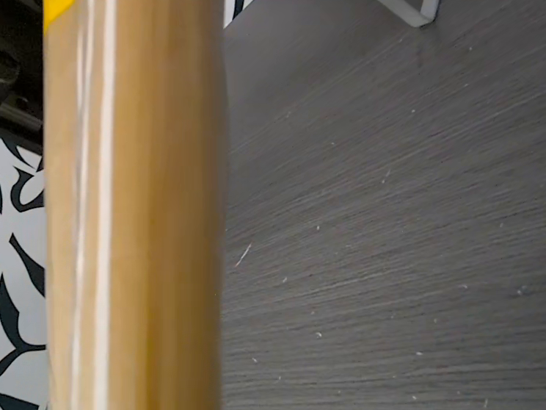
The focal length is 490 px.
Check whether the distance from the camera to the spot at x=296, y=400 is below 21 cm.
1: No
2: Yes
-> 1
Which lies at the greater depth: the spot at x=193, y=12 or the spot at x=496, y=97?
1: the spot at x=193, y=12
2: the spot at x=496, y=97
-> 2
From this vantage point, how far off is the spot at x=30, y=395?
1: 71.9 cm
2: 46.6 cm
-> 1
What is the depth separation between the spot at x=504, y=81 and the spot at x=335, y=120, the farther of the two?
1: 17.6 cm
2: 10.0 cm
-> 2
